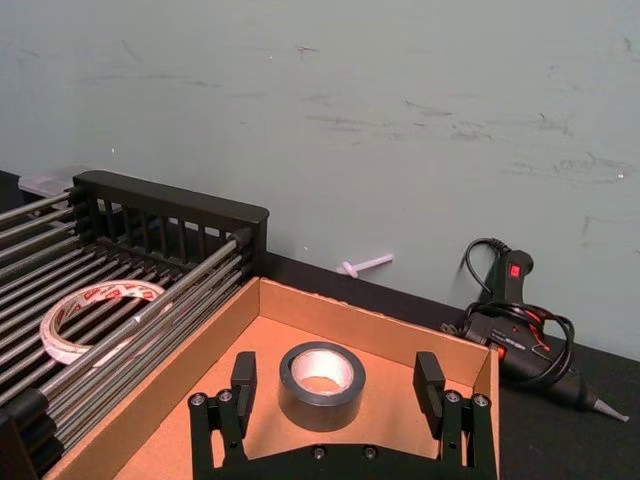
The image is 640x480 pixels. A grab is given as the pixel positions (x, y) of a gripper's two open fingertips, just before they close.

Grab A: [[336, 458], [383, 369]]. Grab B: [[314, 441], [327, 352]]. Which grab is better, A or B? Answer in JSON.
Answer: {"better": "B", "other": "slips"}

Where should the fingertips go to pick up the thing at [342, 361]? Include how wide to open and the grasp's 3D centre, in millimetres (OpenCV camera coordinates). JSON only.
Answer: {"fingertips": [[264, 384], [378, 397]], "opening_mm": 82, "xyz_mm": [-1, 104, 282]}

